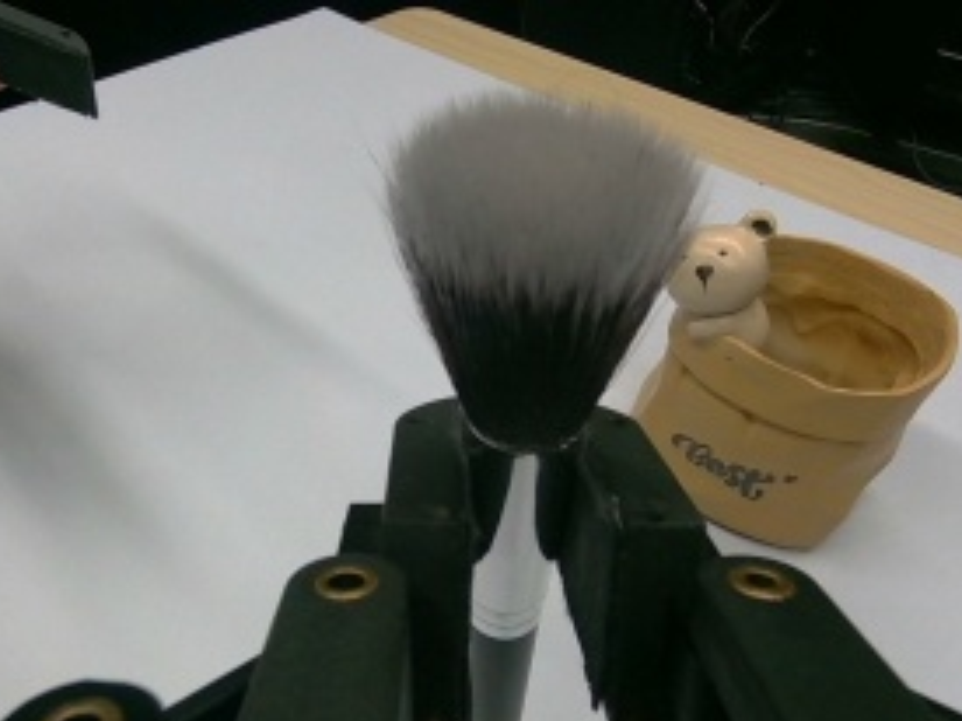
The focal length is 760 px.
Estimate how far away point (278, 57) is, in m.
0.549
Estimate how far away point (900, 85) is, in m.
1.796
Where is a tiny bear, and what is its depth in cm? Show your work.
Position in the image: (718, 281)
Edges: (716, 338), (724, 226)
Size in pixels = √((724 − 716)² + (338 − 226)²) = 112 px
True size ≈ 3.1 cm
Distance from the camera = focal length × true size / size in pixels = 760 × 3.1 / 112 = 21.0 cm
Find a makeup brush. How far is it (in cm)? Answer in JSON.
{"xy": [543, 190], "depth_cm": 6.3}
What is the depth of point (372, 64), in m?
0.536
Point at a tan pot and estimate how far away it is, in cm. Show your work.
Position in the image: (774, 421)
Edges: (680, 312), (894, 452)
Size in pixels = √((894 − 680)² + (452 − 312)²) = 256 px
True size ≈ 7.4 cm
Distance from the camera = focal length × true size / size in pixels = 760 × 7.4 / 256 = 22.0 cm
